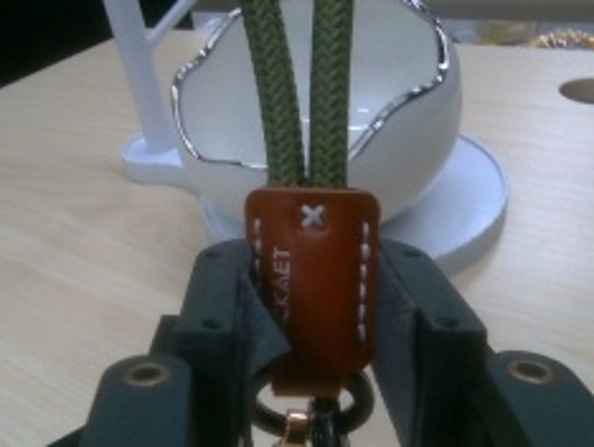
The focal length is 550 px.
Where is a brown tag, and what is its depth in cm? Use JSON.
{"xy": [313, 224], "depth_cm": 8.0}
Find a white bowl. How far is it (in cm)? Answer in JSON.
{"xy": [407, 69], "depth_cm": 26.5}
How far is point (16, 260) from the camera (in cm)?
32.0
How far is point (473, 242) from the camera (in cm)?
25.8
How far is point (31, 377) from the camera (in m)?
0.244
